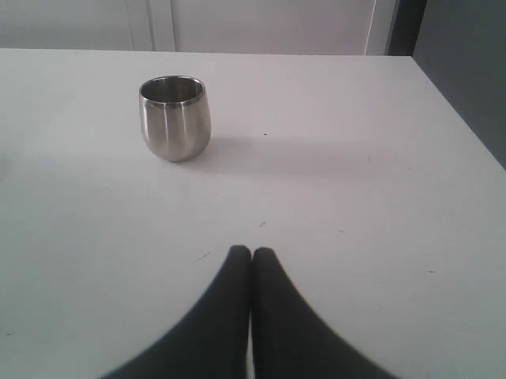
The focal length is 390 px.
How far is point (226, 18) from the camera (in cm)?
108.9
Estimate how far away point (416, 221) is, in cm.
36.3
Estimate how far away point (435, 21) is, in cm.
91.5
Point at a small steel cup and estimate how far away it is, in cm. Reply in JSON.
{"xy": [185, 118], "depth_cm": 39.6}
